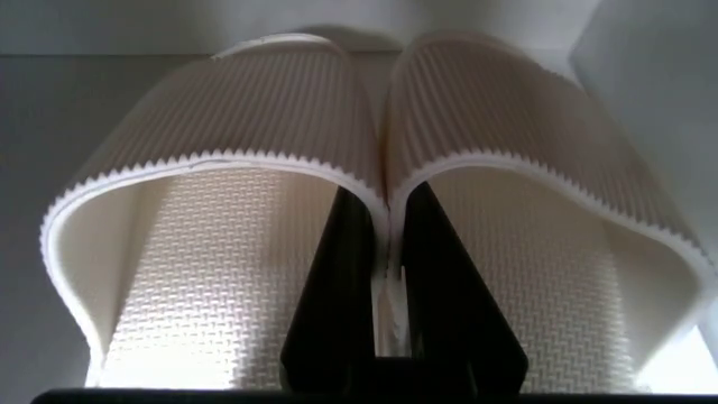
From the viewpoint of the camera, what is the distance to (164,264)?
17.3 centimetres

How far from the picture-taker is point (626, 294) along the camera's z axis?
16.7 cm

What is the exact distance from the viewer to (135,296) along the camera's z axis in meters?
0.164

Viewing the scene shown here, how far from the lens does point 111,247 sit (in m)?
0.161

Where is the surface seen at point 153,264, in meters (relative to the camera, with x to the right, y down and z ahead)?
(-0.098, 0.031, 0.175)

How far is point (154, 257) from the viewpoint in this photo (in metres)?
0.177

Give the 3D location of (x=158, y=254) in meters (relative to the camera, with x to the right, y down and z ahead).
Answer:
(-0.096, 0.026, 0.177)

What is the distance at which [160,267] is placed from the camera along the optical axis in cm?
17.3

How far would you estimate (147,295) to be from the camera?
16.5 cm

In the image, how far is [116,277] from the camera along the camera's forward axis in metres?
0.161

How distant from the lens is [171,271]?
0.171 meters
